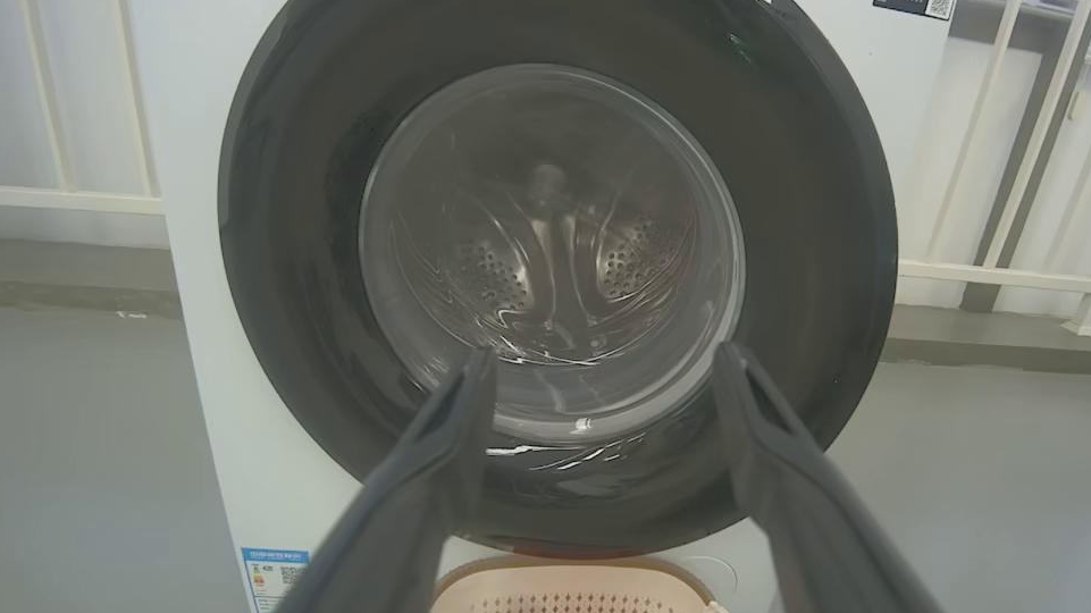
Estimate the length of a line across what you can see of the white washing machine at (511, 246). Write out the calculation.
Real span: about 54.2 cm
Endpoints: (171, 246), (895, 246)
Span in pixels = 895 - 171 = 724 px
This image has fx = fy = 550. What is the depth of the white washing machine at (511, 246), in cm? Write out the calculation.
Distance = focal length * real span / span in pixels = 550 * 54.2 / 724 = 41.2 cm
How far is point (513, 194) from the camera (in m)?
0.470
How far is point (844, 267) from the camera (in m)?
0.381
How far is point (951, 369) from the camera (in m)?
1.432
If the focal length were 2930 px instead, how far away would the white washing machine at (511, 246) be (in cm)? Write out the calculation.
Distance = focal length * real span / span in pixels = 2930 * 54.2 / 724 = 219.3 cm
